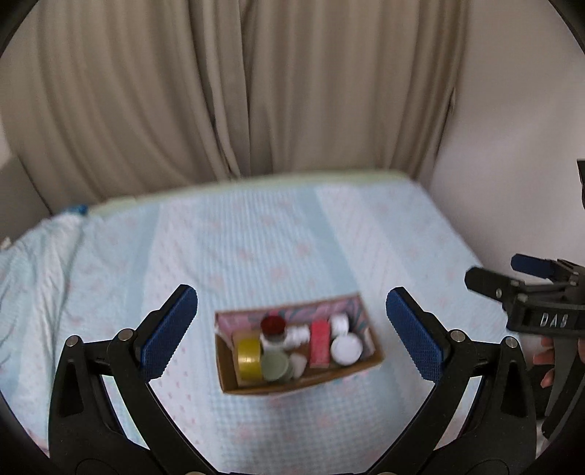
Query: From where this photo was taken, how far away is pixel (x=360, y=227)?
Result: Approximately 720 mm.
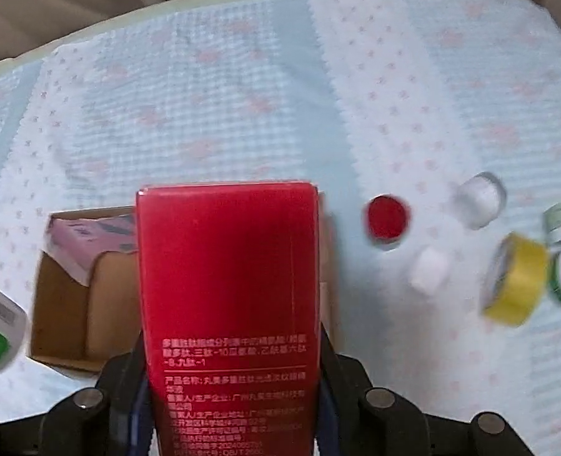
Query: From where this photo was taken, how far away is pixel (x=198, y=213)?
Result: Approximately 86 mm.
